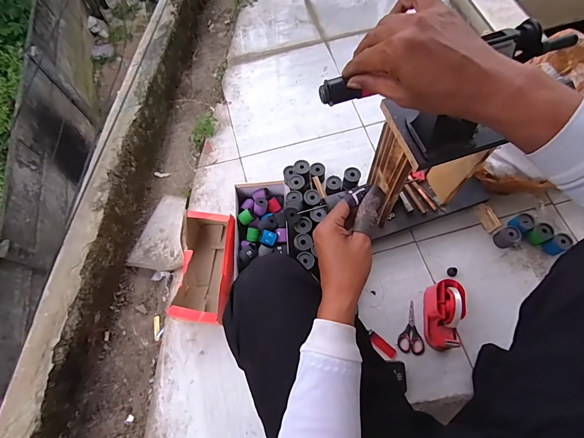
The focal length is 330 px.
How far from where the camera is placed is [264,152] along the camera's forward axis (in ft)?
3.40

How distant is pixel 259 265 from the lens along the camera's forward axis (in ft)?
1.64

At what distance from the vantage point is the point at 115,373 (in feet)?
2.72

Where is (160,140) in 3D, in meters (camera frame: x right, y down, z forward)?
(-0.437, -0.262, 1.107)

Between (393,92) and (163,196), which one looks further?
(163,196)

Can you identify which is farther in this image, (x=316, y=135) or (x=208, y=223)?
(x=316, y=135)

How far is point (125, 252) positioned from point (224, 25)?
96.4cm

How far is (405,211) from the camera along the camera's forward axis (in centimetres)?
85.6

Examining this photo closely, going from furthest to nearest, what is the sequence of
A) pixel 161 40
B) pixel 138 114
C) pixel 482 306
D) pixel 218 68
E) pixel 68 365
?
pixel 218 68 → pixel 161 40 → pixel 138 114 → pixel 482 306 → pixel 68 365

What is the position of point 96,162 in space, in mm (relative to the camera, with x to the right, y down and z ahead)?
(-531, -153, 906)

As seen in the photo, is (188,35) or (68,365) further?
(188,35)

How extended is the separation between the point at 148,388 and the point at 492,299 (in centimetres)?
88.0

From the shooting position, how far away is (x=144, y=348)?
854 millimetres

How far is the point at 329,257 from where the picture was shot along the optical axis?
43.1cm

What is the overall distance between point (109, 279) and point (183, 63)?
81.2 centimetres

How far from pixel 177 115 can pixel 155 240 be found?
47.1cm

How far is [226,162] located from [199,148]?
12.9cm

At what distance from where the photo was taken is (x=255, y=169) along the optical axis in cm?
101.3

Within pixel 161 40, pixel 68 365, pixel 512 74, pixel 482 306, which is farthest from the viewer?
pixel 161 40

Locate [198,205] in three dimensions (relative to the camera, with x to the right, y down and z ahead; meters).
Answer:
(-0.270, -0.040, 0.967)

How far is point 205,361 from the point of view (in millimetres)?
794

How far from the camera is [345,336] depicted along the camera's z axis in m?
0.41

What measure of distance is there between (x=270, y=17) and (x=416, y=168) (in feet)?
3.38
